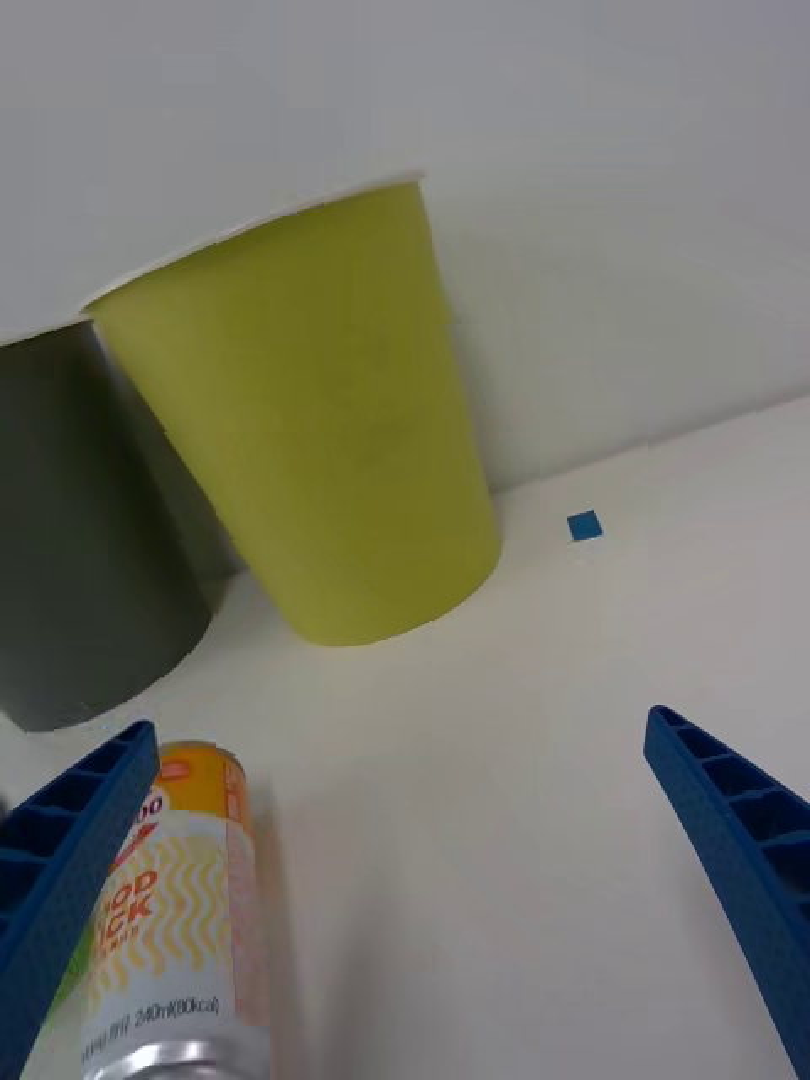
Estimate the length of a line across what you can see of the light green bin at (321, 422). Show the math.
True span ≈ 22.8 cm
Edge pixels: (244, 231), (413, 629)
Span in the image = sqrt((413 - 244)^2 + (629 - 231)^2) = 432 px
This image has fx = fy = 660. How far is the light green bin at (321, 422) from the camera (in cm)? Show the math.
Depth = focal length * true span / span in the image = 660 * 22.8 / 432 = 34.8 cm
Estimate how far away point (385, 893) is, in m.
0.237
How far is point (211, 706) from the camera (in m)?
0.396
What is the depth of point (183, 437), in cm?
35.8
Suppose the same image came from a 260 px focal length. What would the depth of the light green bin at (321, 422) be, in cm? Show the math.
Depth = focal length * true span / span in the image = 260 * 22.8 / 432 = 13.7 cm
